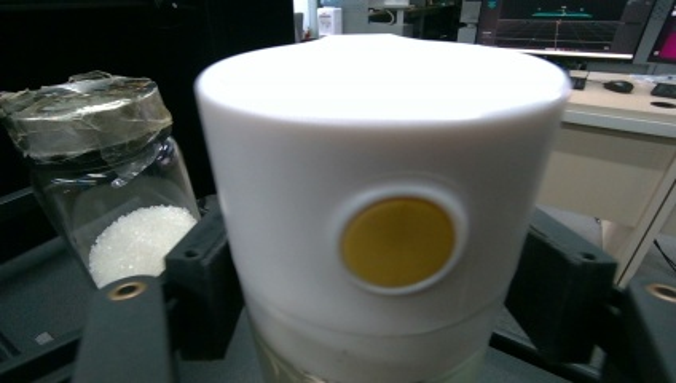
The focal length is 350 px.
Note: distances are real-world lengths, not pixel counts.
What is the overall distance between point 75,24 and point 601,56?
2922 millimetres

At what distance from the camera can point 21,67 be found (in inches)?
37.98

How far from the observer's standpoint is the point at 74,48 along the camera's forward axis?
3.459 feet

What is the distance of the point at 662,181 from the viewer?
118.0 cm

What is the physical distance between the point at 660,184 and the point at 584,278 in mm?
1549

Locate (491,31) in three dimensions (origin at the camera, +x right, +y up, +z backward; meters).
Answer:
(1.174, 1.220, -2.625)

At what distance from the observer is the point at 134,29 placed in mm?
1179

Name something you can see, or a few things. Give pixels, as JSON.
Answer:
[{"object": "white lid", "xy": [383, 120]}]

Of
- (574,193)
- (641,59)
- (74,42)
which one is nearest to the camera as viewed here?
(74,42)

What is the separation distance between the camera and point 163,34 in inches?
45.76

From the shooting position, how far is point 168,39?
1.140 meters

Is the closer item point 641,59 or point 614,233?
point 614,233

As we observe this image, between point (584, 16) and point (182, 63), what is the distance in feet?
8.526

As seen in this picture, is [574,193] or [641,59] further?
[641,59]

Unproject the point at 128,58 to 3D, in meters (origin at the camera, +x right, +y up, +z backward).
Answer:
(-0.723, 0.460, -1.189)

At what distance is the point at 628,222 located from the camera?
1283mm

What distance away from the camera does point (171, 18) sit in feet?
3.784

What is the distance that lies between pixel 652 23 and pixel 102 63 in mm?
2984
